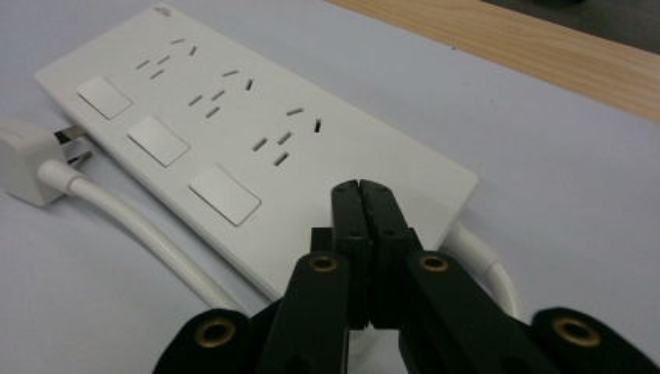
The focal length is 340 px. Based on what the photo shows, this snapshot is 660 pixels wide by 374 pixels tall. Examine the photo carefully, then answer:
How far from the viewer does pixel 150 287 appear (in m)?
0.139

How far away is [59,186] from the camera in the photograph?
144mm

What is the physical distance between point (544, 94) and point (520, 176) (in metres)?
0.061

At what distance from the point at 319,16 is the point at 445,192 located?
165 millimetres

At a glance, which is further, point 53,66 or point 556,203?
point 53,66

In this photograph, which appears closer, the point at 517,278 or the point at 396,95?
the point at 517,278

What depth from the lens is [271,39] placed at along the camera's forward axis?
0.221 metres

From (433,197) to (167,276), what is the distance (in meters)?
0.114

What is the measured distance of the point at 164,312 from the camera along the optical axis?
0.440ft

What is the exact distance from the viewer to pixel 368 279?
7.7 centimetres

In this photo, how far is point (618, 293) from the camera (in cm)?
13.3

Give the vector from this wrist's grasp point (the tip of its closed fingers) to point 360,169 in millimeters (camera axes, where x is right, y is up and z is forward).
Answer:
(4, 16, 23)

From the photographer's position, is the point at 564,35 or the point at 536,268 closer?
the point at 536,268

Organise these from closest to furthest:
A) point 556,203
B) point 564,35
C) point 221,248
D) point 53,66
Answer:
point 221,248, point 556,203, point 53,66, point 564,35

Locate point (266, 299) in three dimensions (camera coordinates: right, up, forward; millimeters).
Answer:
(-25, -45, 136)

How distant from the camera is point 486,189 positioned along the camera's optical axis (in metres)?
0.159

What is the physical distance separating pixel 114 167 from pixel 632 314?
0.782 feet

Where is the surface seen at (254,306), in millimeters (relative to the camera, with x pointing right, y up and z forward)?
(-30, -47, 135)

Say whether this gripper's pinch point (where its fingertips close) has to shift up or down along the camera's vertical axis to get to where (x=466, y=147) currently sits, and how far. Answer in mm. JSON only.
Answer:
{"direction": "up", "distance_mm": 29}

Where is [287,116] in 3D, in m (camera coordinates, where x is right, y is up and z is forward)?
(-0.019, 0.032, 0.151)

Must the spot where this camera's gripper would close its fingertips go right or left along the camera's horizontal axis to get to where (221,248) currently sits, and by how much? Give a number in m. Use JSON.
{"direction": "left", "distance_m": 0.048}

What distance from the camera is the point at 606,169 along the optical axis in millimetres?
162

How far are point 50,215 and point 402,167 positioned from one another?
164 millimetres

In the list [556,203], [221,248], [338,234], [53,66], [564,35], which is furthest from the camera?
[564,35]

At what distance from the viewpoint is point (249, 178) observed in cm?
13.5

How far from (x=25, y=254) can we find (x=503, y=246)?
0.686ft

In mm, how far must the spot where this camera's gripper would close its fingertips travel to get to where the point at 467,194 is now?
48
